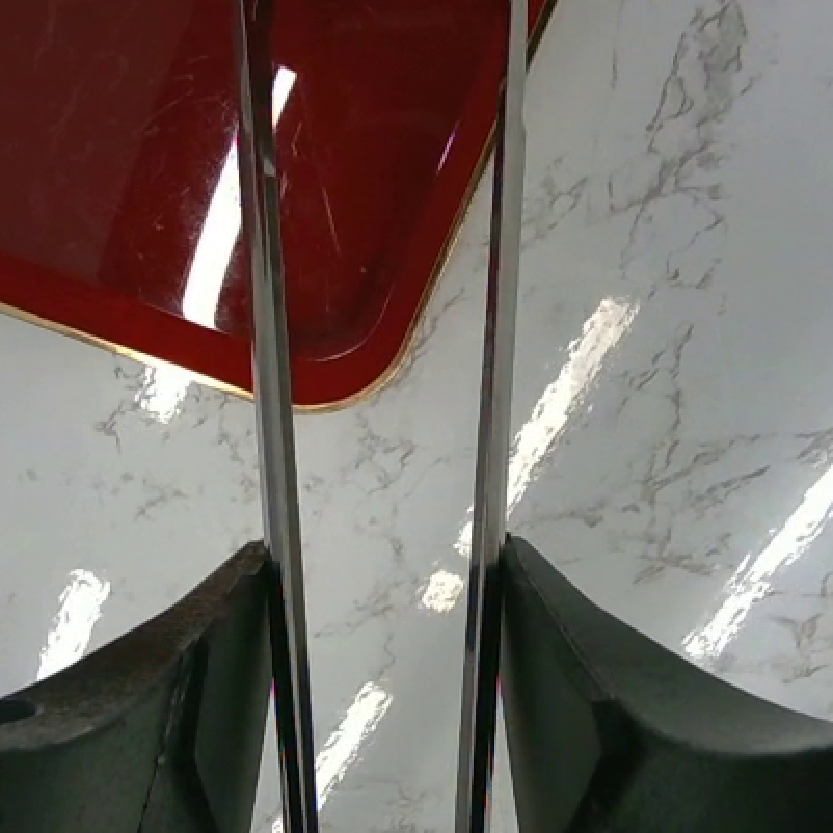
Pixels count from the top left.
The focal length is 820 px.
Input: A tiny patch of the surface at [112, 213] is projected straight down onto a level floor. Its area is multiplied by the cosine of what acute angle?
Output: 1°
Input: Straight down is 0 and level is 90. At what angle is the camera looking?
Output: 23°
